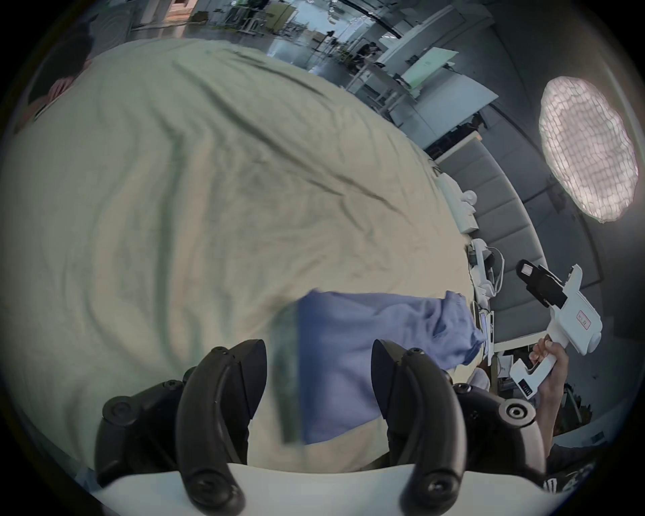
Find the depth of the surface at x=461, y=152.
A: 53.6 cm
B: 86.8 cm
B
Find the depth of the surface at x=393, y=225.
A: 141.6 cm
B: 69.7 cm
C: 34.3 cm
C
Find the depth of the surface at x=227, y=205.
A: 17.6 cm
B: 6.0 cm
C: 10.2 cm
D: 30.1 cm
A
Find the depth of the surface at x=192, y=303.
A: 45.5 cm
B: 24.2 cm
C: 12.8 cm
C
Find the depth of the surface at x=281, y=210.
A: 8.1 cm
B: 21.2 cm
C: 34.2 cm
D: 13.1 cm
B
Find the depth of the surface at x=349, y=197.
A: 13.7 cm
B: 29.5 cm
B
distance from camera to the surface at x=227, y=281?
A: 8.9 cm
B: 26.0 cm
C: 15.2 cm
C
